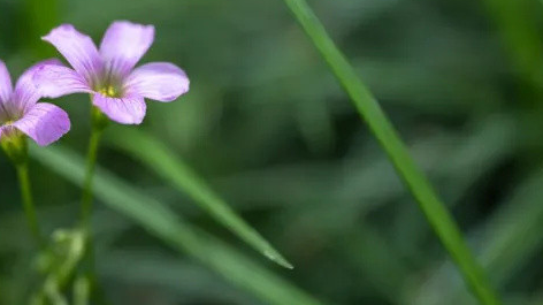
Along the camera's viewing axis, the pink flower @ [109, 71] is thirteen centimetres out.
Relative to the camera, the blade of grass tip @ [388, 145] sits at a depth of thirteen centimetres.
